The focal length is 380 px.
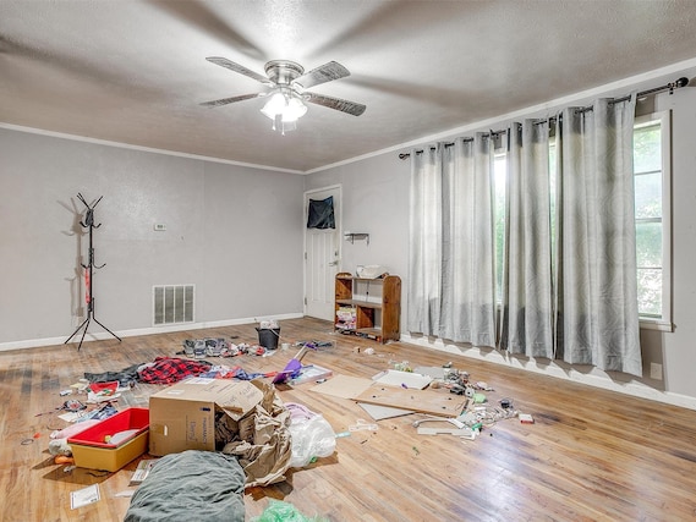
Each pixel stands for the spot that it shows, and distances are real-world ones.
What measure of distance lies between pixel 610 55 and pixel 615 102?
483 mm

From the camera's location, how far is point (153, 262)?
538 cm

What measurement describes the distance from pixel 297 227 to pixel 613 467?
5549 millimetres

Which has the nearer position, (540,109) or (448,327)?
(540,109)

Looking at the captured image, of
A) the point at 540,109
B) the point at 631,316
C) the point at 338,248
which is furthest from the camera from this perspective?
the point at 338,248

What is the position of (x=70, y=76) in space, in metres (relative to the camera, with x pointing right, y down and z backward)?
(-2.26, -1.50, -3.16)

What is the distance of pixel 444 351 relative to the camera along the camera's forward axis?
4385 millimetres

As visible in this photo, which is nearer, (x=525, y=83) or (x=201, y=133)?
(x=525, y=83)

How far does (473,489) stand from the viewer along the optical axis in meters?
1.82

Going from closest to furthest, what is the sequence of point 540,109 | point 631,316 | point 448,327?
point 631,316
point 540,109
point 448,327

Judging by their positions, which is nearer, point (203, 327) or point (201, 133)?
point (201, 133)

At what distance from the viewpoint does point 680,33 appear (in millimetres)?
2368

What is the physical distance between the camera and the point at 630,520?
1588 mm

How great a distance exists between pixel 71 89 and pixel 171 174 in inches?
82.0

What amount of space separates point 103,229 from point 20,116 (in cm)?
145

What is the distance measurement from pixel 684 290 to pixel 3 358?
6.38 meters

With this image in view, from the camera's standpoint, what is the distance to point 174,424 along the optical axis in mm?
2099

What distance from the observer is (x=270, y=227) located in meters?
6.43

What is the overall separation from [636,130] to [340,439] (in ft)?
10.9

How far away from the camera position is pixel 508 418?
2.59 meters

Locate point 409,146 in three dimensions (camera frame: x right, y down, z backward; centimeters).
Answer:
(80, -150, -489)

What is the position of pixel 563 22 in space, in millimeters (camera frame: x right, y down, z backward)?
(1340, -1483, -2292)

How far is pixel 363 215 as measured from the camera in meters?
5.60
